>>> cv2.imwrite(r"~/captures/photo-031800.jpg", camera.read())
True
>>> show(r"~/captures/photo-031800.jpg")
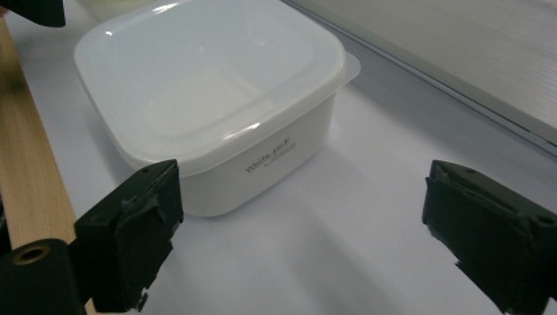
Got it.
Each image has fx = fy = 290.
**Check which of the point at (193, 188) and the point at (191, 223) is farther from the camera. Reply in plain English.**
Given the point at (193, 188) and the point at (191, 223), the farther one from the lens is the point at (191, 223).

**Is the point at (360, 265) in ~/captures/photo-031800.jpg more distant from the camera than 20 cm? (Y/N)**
N

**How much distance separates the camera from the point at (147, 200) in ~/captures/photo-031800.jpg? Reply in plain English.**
The depth of the point at (147, 200) in ~/captures/photo-031800.jpg is 7.4 cm.

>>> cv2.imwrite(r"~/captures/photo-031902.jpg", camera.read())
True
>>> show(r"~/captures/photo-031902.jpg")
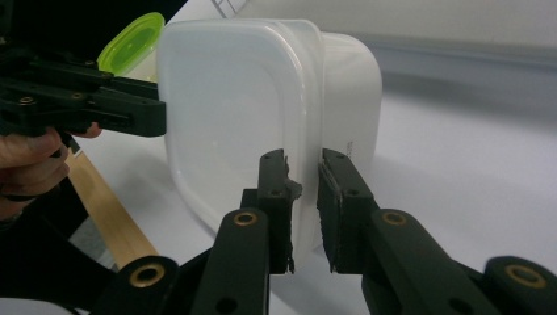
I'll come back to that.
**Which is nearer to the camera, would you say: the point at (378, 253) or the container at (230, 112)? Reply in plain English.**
In the comparison between the point at (378, 253) and the container at (230, 112), the closer to the camera is the point at (378, 253).

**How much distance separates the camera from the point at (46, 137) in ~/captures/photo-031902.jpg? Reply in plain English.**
The range from the camera to the point at (46, 137) in ~/captures/photo-031902.jpg is 17.3 cm.

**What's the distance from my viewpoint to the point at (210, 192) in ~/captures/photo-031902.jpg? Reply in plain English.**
The point at (210, 192) in ~/captures/photo-031902.jpg has a depth from the camera of 18.3 cm.

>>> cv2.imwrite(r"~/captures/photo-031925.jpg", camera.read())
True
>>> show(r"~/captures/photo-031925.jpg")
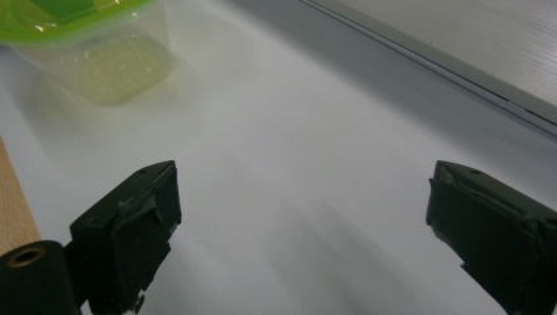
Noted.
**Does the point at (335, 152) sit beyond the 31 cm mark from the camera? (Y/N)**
N

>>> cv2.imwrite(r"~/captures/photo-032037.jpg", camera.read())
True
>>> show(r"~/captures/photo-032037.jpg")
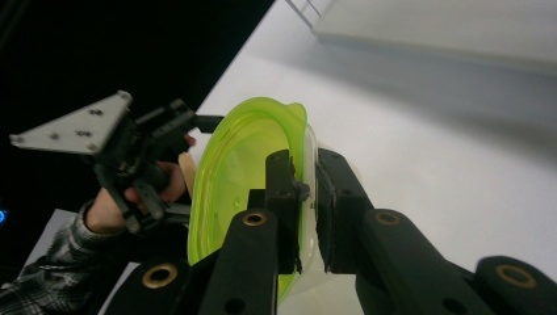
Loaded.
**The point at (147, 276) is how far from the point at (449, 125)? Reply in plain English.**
From the point at (449, 125) to the point at (147, 276) it is 19.3 cm.

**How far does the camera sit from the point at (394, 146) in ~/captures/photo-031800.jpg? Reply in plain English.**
The camera sees the point at (394, 146) in ~/captures/photo-031800.jpg at a depth of 18.2 cm.

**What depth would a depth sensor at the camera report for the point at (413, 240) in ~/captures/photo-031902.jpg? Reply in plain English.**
The picture puts the point at (413, 240) in ~/captures/photo-031902.jpg at a depth of 6.1 cm.

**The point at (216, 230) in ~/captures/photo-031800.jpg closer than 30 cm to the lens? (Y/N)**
Y

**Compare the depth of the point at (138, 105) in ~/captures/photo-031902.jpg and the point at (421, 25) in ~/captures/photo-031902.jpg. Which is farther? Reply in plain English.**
As for the point at (138, 105) in ~/captures/photo-031902.jpg and the point at (421, 25) in ~/captures/photo-031902.jpg, the farther away is the point at (421, 25) in ~/captures/photo-031902.jpg.

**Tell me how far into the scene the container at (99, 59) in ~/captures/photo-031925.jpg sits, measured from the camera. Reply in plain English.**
The z-distance from the camera to the container at (99, 59) in ~/captures/photo-031925.jpg is 21.5 cm.

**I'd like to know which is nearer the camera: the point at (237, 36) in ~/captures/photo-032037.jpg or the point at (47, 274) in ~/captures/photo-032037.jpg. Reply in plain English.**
When the point at (237, 36) in ~/captures/photo-032037.jpg and the point at (47, 274) in ~/captures/photo-032037.jpg are compared by distance to the camera, the closer is the point at (47, 274) in ~/captures/photo-032037.jpg.

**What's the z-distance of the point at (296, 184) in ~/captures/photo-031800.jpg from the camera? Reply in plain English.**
Measured from the camera, the point at (296, 184) in ~/captures/photo-031800.jpg is 17.1 cm away.

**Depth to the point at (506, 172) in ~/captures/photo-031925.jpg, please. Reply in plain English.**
The point at (506, 172) in ~/captures/photo-031925.jpg is at a depth of 15.2 cm.

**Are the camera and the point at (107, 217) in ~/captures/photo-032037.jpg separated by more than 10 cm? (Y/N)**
Y

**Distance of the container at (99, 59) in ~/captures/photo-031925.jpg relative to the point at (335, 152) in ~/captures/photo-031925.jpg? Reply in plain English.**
Taking depth into account, the point at (335, 152) in ~/captures/photo-031925.jpg and the container at (99, 59) in ~/captures/photo-031925.jpg are 19.1 cm apart.

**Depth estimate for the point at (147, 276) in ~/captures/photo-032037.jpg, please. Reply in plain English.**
The point at (147, 276) in ~/captures/photo-032037.jpg is at a depth of 5.6 cm.

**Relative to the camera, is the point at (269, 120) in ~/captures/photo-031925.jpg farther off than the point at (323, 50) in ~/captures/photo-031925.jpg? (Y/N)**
N

